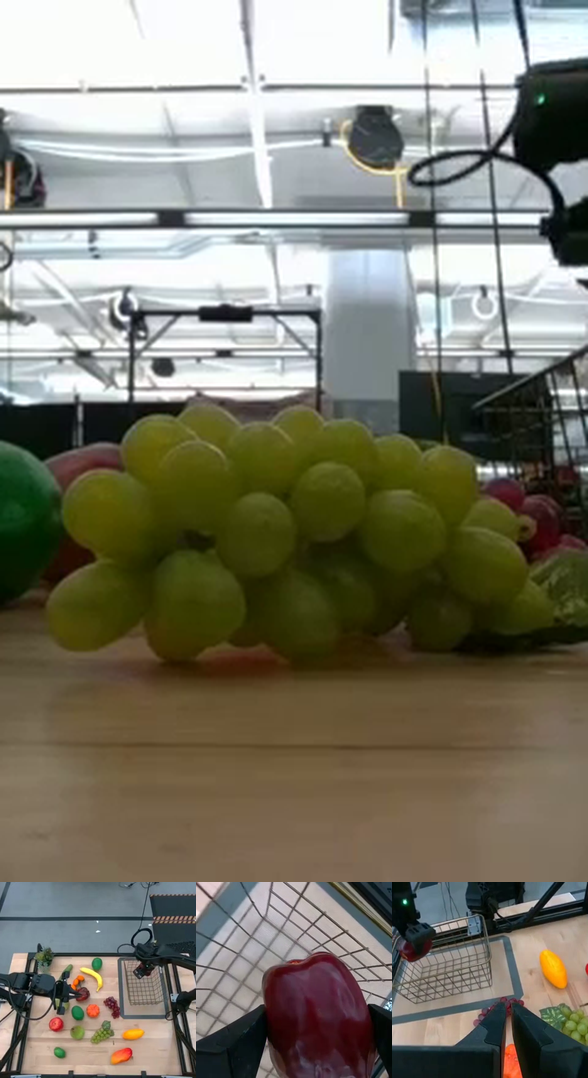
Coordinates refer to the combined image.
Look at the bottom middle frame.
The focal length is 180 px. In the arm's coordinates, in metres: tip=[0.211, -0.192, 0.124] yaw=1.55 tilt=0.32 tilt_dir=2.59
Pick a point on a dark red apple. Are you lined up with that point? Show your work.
Dark red apple: at (315, 1012)
Going straight down, the gripper lands at: (317, 1010)
Offset right in the image ~ -0.007 m
Offset up in the image ~ 0.006 m
Image right, in the arm's axes = (cos(yaw), sin(yaw)) = (cos(1.55), sin(1.55)) = (0.021, 1.000)
Image up, in the arm's axes = (-sin(yaw), cos(yaw)) = (-1.000, 0.021)
Move = offset right * image right + offset up * image up = -0.007 * (0.021, 1.000) + 0.006 * (-1.000, 0.021) = (-0.006, -0.007) m
Goal = tip + move = (0.211, -0.192) + (-0.006, -0.007) = (0.205, -0.199) m
Length of the move = sqrt((-0.006)**2 + (-0.007)**2) = 0.009 m
Lined up (within 0.02 m)? 0.009 < 0.02, so yes
